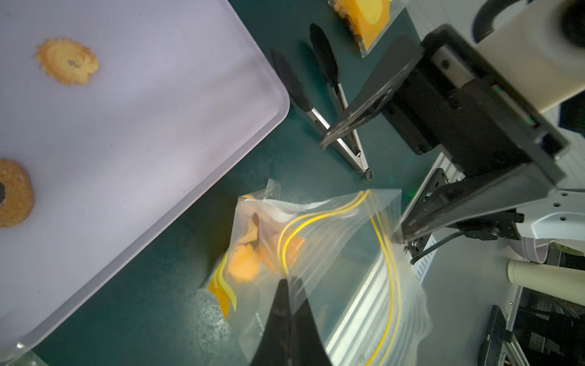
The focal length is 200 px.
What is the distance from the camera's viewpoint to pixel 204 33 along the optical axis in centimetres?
25.8

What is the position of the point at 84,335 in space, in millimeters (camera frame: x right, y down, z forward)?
(-194, 141, 194)

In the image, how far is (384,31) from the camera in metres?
0.402

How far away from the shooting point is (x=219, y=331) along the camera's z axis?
9.74 inches

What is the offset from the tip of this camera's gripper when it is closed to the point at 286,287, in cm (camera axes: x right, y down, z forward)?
(-0.1, -0.7, -0.9)

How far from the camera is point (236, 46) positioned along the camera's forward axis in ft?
0.904

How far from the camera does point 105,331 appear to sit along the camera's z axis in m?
0.200

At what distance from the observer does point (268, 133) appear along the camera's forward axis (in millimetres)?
288

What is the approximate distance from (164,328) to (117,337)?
4.1 centimetres

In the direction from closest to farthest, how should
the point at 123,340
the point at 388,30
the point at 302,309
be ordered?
the point at 302,309 → the point at 123,340 → the point at 388,30

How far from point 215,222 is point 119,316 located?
12.1 centimetres

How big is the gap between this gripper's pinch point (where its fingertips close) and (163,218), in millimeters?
191

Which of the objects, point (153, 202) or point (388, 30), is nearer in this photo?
point (153, 202)

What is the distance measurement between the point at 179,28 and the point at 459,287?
723 mm

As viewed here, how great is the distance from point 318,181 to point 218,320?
0.217m

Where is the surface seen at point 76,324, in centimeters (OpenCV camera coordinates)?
(-19.9, 13.0, 19.2)

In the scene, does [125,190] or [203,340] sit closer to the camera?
[125,190]

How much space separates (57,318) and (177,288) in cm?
9.5

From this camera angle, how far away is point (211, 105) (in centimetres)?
25.6

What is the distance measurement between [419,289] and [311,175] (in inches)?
13.18

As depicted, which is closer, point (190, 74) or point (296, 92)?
point (190, 74)

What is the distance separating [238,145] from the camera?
269 mm

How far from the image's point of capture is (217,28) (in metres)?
0.266

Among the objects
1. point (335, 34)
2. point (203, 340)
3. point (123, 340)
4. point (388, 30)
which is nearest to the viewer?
point (123, 340)

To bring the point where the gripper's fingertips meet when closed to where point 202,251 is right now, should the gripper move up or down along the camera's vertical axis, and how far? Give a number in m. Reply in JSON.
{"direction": "down", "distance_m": 0.033}

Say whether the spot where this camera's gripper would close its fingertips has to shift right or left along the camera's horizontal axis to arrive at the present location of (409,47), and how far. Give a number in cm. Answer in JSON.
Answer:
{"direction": "right", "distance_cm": 7.5}

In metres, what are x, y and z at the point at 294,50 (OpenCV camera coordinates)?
(0.008, -0.185, 0.321)
